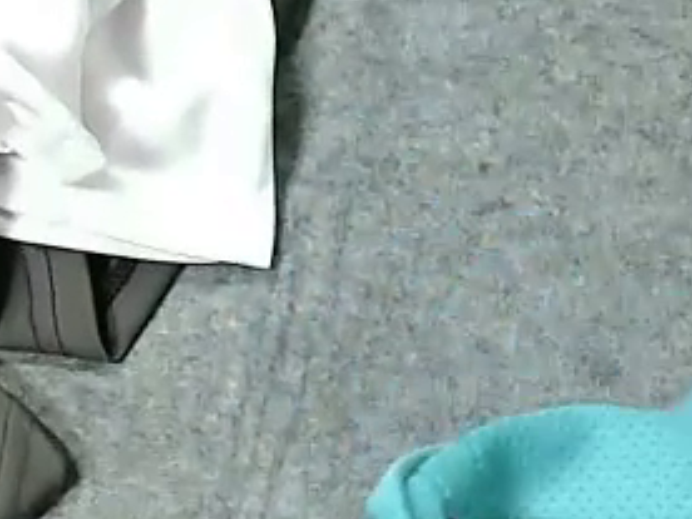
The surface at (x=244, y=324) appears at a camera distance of 0.331 m.
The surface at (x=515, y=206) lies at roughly 0.334 m from the camera.
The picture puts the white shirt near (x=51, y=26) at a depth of 0.338 m.
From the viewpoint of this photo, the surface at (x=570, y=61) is 0.352 m away.
